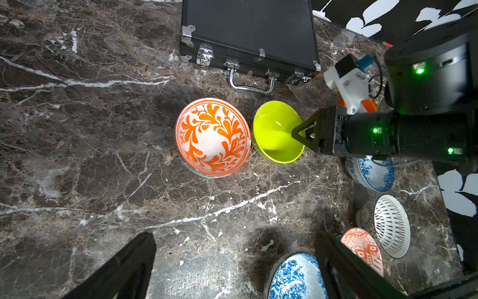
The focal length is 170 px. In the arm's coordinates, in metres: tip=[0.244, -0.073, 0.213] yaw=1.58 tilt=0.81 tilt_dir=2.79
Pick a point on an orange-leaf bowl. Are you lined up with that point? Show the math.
Orange-leaf bowl: at (211, 129)
Spot straight below the gripper: (192, 211)
Error right in the image ≈ 0.020 m
Error up in the image ≈ 0.128 m
Image right, in the arm's axes = (cos(yaw), sin(yaw)) = (cos(1.58), sin(1.58)) = (-0.009, 1.000)
Image up, in the arm's axes = (-sin(yaw), cos(yaw)) = (-1.000, -0.009)
Move = error right · image right + error up · image up = 0.020 · (-0.009, 1.000) + 0.128 · (-1.000, -0.009) = (-0.128, 0.019) m
Goal = tip + move = (0.244, -0.073) + (-0.128, 0.019) = (0.116, -0.054) m
Distance to move = √((-0.128)² + 0.019²) = 0.129 m
Lined up (within 0.02 m)? 0.129 ≥ 0.02, so no
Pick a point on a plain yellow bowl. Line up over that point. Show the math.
Plain yellow bowl: at (276, 118)
Spot straight below the gripper: (192, 211)
Error right in the image ≈ 0.145 m
Error up in the image ≈ 0.158 m
Image right, in the arm's axes = (cos(yaw), sin(yaw)) = (cos(1.58), sin(1.58)) = (-0.009, 1.000)
Image up, in the arm's axes = (-sin(yaw), cos(yaw)) = (-1.000, -0.009)
Move = error right · image right + error up · image up = 0.145 · (-0.009, 1.000) + 0.158 · (-1.000, -0.009) = (-0.159, 0.144) m
Goal = tip + move = (0.244, -0.073) + (-0.159, 0.144) = (0.085, 0.071) m
Distance to move = √((-0.159)² + 0.144²) = 0.215 m
Lined up to begin with (within 0.02 m)? 0.215 ≥ 0.02, so no
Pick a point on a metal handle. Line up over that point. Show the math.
Metal handle: at (272, 76)
Spot straight below the gripper: (192, 211)
Error right in the image ≈ 0.150 m
Error up in the image ≈ 0.256 m
Image right, in the arm's axes = (cos(yaw), sin(yaw)) = (cos(1.58), sin(1.58)) = (-0.009, 1.000)
Image up, in the arm's axes = (-sin(yaw), cos(yaw)) = (-1.000, -0.009)
Move = error right · image right + error up · image up = 0.150 · (-0.009, 1.000) + 0.256 · (-1.000, -0.009) = (-0.257, 0.148) m
Goal = tip + move = (0.244, -0.073) + (-0.257, 0.148) = (-0.013, 0.075) m
Distance to move = √((-0.257)² + 0.148²) = 0.297 m
Lined up to begin with (within 0.02 m)? 0.297 ≥ 0.02, so no
